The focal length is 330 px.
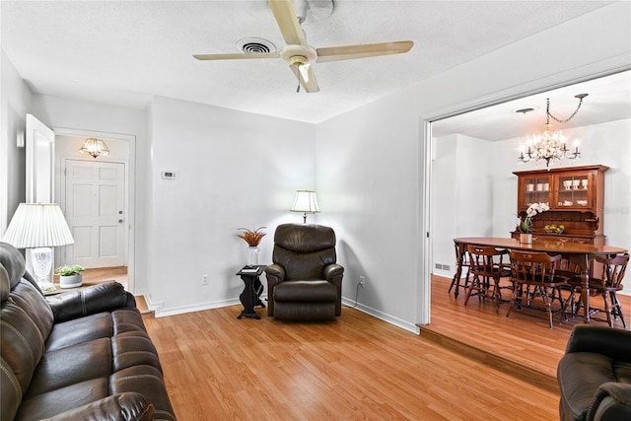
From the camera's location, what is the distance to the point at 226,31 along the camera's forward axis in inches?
93.7

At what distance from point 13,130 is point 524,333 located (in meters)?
5.13

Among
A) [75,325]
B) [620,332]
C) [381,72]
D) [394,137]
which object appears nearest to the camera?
[620,332]

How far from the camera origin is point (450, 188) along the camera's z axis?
19.9 ft

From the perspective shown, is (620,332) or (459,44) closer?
(620,332)

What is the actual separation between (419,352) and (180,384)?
1983 mm

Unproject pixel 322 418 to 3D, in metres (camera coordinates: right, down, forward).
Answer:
(0.04, 1.27, 2.00)

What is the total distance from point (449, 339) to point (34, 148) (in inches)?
171

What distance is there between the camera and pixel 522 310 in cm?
398

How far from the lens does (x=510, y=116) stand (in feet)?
15.5

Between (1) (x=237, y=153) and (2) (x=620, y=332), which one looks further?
(1) (x=237, y=153)

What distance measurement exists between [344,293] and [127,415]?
12.5ft

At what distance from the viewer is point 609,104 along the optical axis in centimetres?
420

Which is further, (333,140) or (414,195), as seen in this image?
(333,140)

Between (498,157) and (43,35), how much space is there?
688 cm

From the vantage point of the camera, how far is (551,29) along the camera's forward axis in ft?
7.59

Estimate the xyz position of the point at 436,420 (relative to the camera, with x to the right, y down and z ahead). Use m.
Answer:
(0.73, 1.26, 1.98)

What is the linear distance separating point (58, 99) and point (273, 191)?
2.77 meters

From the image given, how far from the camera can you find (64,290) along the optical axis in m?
3.01

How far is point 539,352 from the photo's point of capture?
2770 millimetres

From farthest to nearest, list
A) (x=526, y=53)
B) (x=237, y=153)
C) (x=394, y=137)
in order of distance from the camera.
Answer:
(x=237, y=153) > (x=394, y=137) > (x=526, y=53)

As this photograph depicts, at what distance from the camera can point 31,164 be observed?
3.16 metres

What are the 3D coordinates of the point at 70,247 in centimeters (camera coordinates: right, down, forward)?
(-439, 67, 590)
